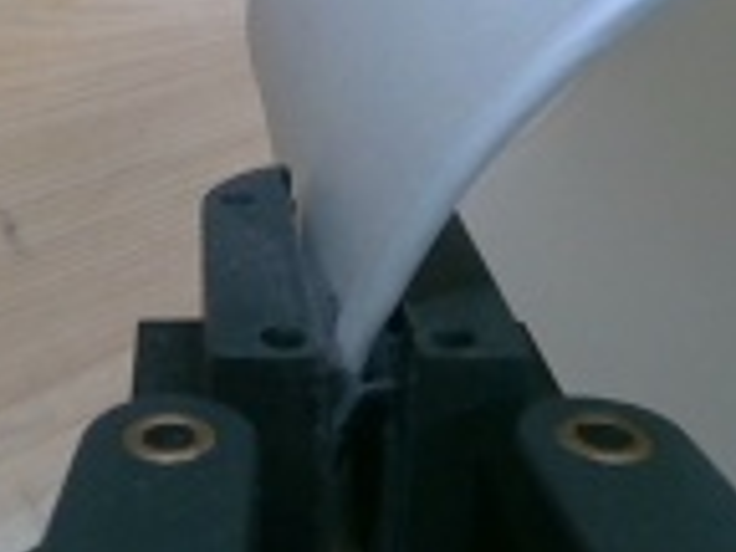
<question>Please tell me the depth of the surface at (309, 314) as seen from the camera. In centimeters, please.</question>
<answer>It's roughly 8.7 centimeters from the lens.</answer>
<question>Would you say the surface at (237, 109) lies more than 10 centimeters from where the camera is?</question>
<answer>Yes.</answer>
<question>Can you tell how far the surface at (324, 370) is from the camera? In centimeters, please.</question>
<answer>Close to 8.4 centimeters.</answer>
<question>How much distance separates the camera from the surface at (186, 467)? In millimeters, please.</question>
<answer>Approximately 70 millimeters.</answer>
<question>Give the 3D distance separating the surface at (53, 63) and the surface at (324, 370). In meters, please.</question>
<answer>Somewhere around 0.228 meters.</answer>
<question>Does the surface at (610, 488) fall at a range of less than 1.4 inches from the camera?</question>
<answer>No.</answer>
